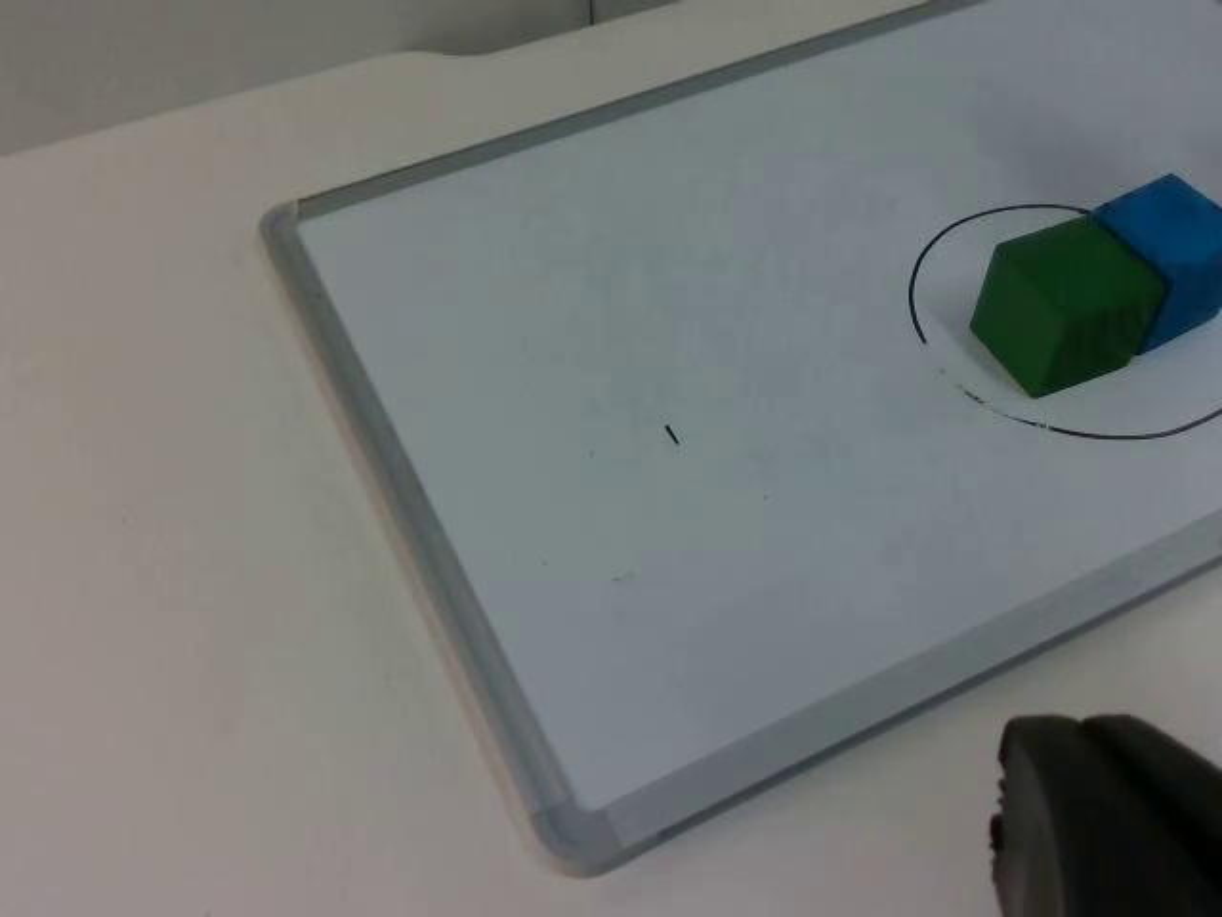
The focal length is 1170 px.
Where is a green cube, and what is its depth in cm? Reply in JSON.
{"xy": [1066, 306], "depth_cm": 47.1}
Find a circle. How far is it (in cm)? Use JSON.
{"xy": [1165, 396], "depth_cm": 50.4}
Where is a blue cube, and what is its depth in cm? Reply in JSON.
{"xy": [1165, 220], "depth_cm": 49.8}
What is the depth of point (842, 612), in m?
0.444
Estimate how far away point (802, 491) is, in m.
0.481
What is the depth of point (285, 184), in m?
0.636
